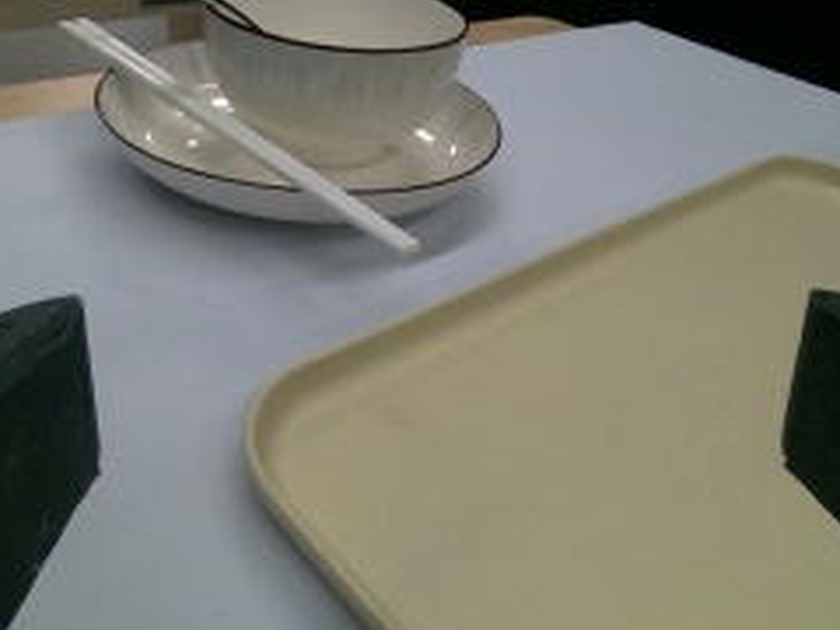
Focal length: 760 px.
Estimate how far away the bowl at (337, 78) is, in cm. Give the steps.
Actual span ~ 9.9 cm
Opposite edges: (208, 45), (444, 92)
Span in the image = sqrt((444 - 208)**2 + (92 - 45)**2) = 241 px
Distance from the camera = focal length * actual span / span in the image = 760 * 9.9 / 241 = 31.2 cm
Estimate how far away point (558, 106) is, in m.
0.469
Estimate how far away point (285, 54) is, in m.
0.286
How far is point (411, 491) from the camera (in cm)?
20.1
